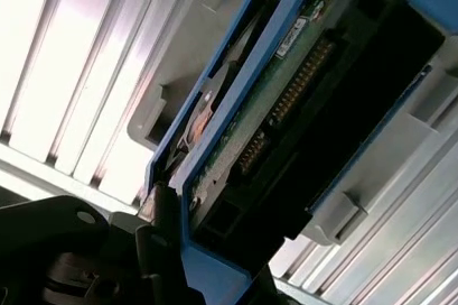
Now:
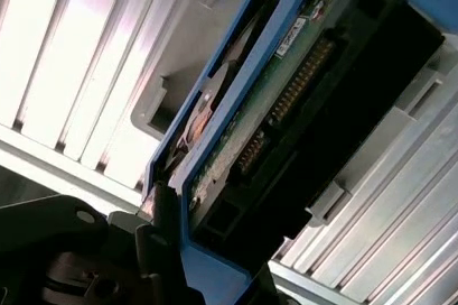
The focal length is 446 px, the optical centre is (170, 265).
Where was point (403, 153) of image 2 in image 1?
[422, 166]
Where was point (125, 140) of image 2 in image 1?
[122, 153]
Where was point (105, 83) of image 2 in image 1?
[100, 92]
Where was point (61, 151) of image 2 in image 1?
[52, 165]
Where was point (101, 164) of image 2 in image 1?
[95, 178]
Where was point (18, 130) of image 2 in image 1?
[5, 142]
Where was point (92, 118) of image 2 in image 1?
[85, 129]
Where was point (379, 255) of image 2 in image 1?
[393, 274]
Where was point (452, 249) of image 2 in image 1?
out of view
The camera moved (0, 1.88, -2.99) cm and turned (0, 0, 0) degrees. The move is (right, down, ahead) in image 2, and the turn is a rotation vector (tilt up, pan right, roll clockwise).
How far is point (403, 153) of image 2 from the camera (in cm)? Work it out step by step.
In image 1: (422, 166)
Lens distortion: small
Without the rotation = (422, 166) rotated by (0, 0, 0) degrees = (422, 166)
Parallax in x = 422 - 403 = 19 px
Pixels from centre = 422 - 170 = 252 px
Depth = (focal length * move right - pixels from centre * move ahead) / parallax = (446 * 0 - 252 * (-2.99)) / 19 = (0 - (-753.48)) / 19 = 753.48 / 19 = 39.7 cm
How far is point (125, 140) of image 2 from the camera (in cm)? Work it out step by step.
In image 1: (122, 153)
Lens distortion: small
Without the rotation = (122, 153) rotated by (0, 0, 0) degrees = (122, 153)
Parallax in y = 153 - 140 = 13 px
Pixels from centre = 153 - 265 = -112 px
Depth = (focal length * move down - pixels from centre * move ahead) / parallax = (446 * 1.88 - (-112) * (-2.99)) / 13 = (838.48 - 334.88) / 13 = 503.6 / 13 = 38.7 cm
